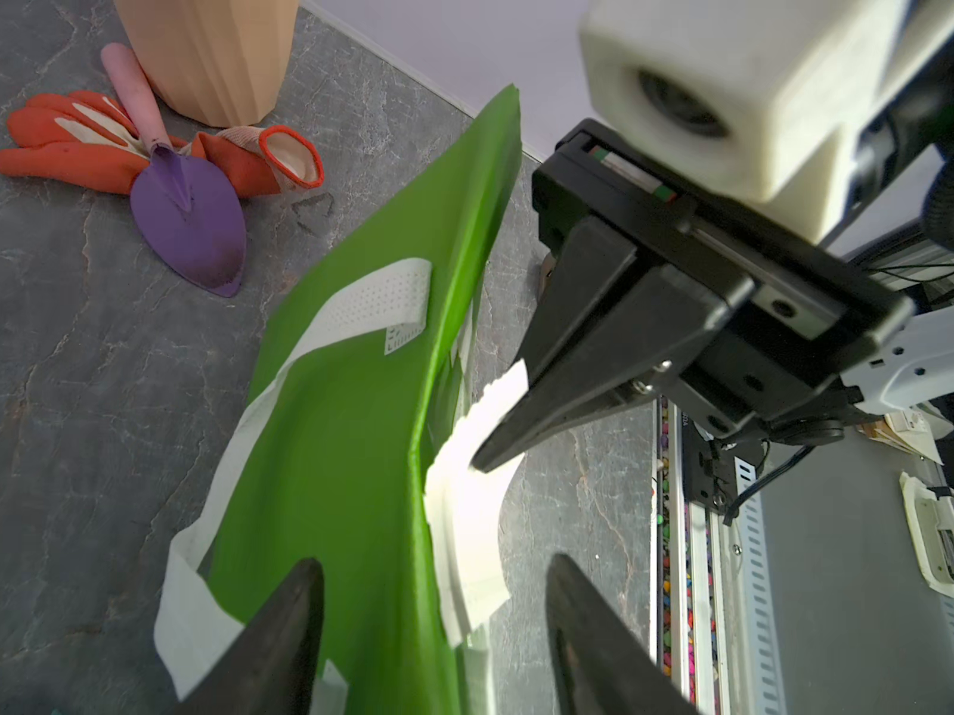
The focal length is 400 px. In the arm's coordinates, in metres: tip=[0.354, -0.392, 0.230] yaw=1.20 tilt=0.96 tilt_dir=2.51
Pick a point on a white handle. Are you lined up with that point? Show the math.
White handle: at (370, 302)
Where the gripper would land if lowered straight down: (318, 563)
Error right in the image ≈ -0.015 m, after correcting for the viewing angle (in raw pixels, the point is right of the landing spot)
Error up in the image ≈ 0.078 m
Image right, in the arm's axes = (cos(yaw), sin(yaw)) = (cos(1.20), sin(1.20)) = (0.362, 0.932)
Image up, in the arm's axes = (-sin(yaw), cos(yaw)) = (-0.932, 0.362)
Move = error right · image right + error up · image up = -0.015 · (0.362, 0.932) + 0.078 · (-0.932, 0.362) = (-0.078, 0.014) m
New position = tip + move = (0.354, -0.392) + (-0.078, 0.014) = (0.276, -0.378) m
Length of the move = √((-0.078)² + 0.014²) = 0.079 m
Lined up (within 0.02 m)? 0.079 ≥ 0.02, so no
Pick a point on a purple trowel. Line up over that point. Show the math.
Purple trowel: at (187, 234)
Where the gripper would land if lowered straight down: (318, 563)
Error right in the image ≈ -0.121 m
Error up in the image ≈ 0.204 m
Image right, in the arm's axes = (cos(yaw), sin(yaw)) = (cos(1.20), sin(1.20)) = (0.362, 0.932)
Image up, in the arm's axes = (-sin(yaw), cos(yaw)) = (-0.932, 0.362)
Move = error right · image right + error up · image up = -0.121 · (0.362, 0.932) + 0.204 · (-0.932, 0.362) = (-0.234, -0.039) m
New position = tip + move = (0.354, -0.392) + (-0.234, -0.039) = (0.120, -0.431) m
Length of the move = √((-0.234)² + (-0.039)²) = 0.237 m
Already lined up (within 0.02 m)? 0.237 ≥ 0.02, so no
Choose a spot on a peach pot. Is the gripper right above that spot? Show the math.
Peach pot: at (208, 56)
Where the gripper would land if lowered straight down: (318, 563)
Error right in the image ≈ -0.123 m
Error up in the image ≈ 0.306 m
Image right, in the arm's axes = (cos(yaw), sin(yaw)) = (cos(1.20), sin(1.20)) = (0.362, 0.932)
Image up, in the arm's axes = (-sin(yaw), cos(yaw)) = (-0.932, 0.362)
Move = error right · image right + error up · image up = -0.123 · (0.362, 0.932) + 0.306 · (-0.932, 0.362) = (-0.330, -0.004) m
New position = tip + move = (0.354, -0.392) + (-0.330, -0.004) = (0.024, -0.396) m
Length of the move = √((-0.330)² + (-0.004)²) = 0.330 m
Lined up (within 0.02 m)? 0.330 ≥ 0.02, so no
